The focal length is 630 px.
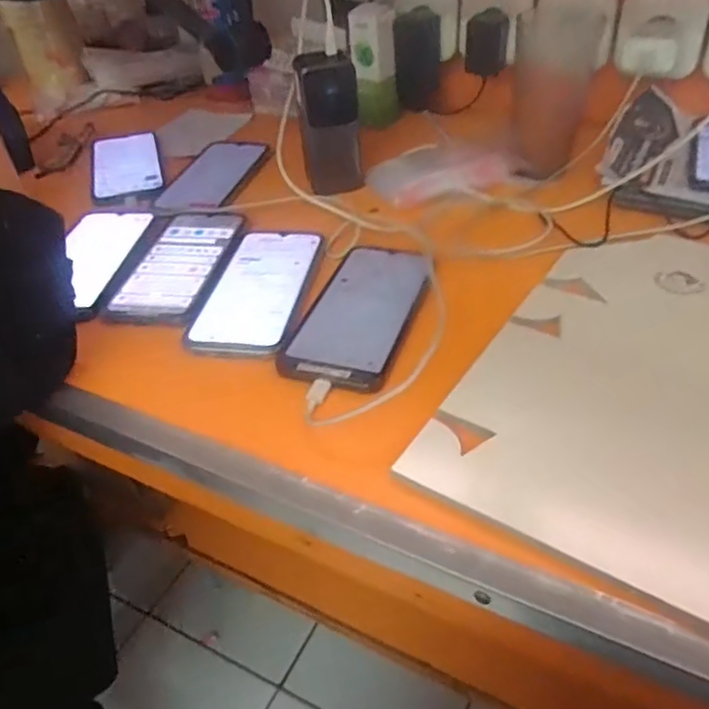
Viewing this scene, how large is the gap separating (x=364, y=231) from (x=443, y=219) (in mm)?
75

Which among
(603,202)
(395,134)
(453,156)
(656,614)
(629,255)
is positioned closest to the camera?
(656,614)

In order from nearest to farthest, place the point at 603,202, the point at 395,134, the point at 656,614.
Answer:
the point at 656,614, the point at 603,202, the point at 395,134

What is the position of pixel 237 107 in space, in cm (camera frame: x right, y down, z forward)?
(-17.2, -36.5, 92.5)

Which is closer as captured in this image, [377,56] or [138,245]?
[138,245]

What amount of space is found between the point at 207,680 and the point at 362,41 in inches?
42.19

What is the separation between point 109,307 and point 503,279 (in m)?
0.337

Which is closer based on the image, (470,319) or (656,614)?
(656,614)

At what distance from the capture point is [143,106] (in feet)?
3.074

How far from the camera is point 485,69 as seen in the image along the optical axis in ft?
2.469

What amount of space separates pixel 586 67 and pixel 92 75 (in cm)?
70.3

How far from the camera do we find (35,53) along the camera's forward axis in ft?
3.035

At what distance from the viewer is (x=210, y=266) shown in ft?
1.831

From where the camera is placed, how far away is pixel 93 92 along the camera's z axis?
0.928 metres

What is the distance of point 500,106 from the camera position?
0.791 m

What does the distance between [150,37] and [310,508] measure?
100.8 cm

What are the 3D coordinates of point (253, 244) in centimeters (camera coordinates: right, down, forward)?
(-9.4, -10.2, 58.3)

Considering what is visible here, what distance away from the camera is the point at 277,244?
0.580m

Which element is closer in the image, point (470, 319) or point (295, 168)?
point (470, 319)

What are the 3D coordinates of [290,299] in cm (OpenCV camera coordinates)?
(-5.3, -4.5, 51.2)

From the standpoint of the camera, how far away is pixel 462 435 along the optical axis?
39.0cm

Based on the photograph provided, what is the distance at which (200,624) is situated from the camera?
121.3cm

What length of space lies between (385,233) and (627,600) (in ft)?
1.221
